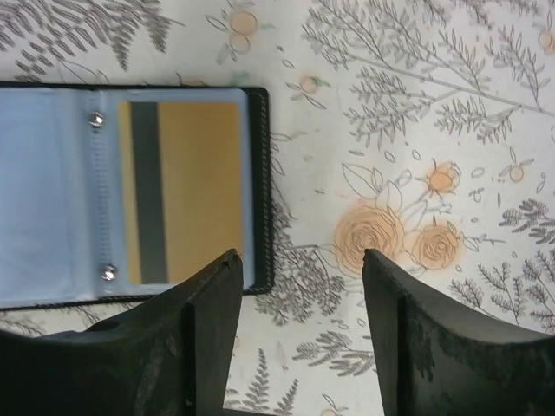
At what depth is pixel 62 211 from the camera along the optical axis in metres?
0.179

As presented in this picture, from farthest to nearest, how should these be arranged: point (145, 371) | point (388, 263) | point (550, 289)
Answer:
point (550, 289) > point (388, 263) > point (145, 371)

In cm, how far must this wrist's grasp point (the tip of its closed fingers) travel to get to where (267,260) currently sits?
4.7

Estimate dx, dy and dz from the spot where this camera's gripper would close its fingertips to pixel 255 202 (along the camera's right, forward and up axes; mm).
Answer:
(-21, 39, 23)

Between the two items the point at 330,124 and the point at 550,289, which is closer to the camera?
the point at 330,124

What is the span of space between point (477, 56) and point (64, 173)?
0.219 meters

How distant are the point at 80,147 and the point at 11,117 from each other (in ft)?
0.100

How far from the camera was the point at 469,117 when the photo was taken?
0.663 ft

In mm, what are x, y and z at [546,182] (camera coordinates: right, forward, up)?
(162, 212, 15)

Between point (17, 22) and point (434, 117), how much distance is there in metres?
0.204

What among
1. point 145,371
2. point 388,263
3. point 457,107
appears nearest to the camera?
point 145,371

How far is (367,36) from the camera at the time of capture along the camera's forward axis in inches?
7.52

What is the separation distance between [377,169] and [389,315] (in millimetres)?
112

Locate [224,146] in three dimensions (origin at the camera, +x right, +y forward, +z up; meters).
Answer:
(-0.025, 0.181, 0.029)

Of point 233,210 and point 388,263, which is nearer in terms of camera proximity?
point 388,263

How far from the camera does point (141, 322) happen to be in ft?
0.261

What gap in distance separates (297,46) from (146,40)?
0.236ft

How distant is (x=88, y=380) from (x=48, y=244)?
0.151m

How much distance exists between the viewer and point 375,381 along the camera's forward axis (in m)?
0.214

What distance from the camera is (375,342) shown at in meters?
0.122

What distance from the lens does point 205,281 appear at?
110 millimetres

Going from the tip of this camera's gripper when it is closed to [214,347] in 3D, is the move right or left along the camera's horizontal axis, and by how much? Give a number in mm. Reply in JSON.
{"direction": "left", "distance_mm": 27}

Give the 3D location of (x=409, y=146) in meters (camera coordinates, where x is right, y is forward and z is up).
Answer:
(0.072, 0.200, 0.034)

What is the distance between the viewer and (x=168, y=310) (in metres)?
0.088

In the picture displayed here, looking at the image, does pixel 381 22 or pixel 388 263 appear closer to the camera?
pixel 388 263

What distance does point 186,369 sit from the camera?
8.1 centimetres

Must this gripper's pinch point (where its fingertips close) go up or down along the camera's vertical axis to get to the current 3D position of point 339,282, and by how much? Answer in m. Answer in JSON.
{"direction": "down", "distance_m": 0.021}
